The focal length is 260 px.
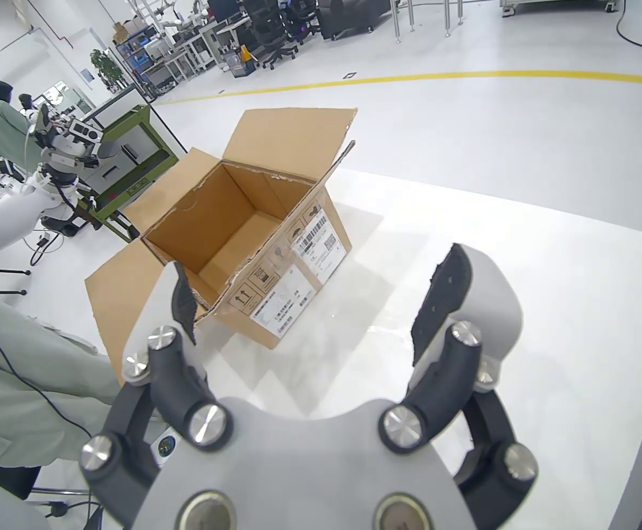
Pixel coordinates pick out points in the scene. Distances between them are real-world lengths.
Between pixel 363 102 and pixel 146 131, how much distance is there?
1632 mm

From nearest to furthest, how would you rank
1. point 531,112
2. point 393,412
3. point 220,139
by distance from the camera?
point 393,412 → point 531,112 → point 220,139

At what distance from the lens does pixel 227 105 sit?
3.156 meters

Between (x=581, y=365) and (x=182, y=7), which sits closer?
(x=581, y=365)

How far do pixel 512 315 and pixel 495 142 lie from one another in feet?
5.424

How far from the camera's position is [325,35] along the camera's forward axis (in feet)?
10.242

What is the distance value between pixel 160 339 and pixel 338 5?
4206 mm

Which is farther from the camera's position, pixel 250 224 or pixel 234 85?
pixel 234 85

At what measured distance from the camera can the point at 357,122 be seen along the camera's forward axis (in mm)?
1884

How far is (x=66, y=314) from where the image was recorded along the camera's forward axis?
169.8 centimetres

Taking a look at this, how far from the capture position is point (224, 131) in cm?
270.1

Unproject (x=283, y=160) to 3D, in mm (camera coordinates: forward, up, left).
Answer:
(414, 175, 66)

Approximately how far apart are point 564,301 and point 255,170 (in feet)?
1.678

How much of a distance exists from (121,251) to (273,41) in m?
4.366

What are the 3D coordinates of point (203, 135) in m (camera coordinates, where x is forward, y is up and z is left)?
(2.855, 1.538, 1.404)

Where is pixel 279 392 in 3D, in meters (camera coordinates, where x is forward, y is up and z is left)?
(0.397, -0.194, 0.065)

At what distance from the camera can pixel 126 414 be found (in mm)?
70

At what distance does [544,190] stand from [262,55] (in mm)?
4273

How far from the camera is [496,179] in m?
1.183

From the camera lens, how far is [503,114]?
1.391 m

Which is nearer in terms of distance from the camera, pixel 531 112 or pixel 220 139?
pixel 531 112

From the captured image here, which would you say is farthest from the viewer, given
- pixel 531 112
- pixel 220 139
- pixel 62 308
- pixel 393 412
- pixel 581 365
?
pixel 220 139

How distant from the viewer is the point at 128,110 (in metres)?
1.500
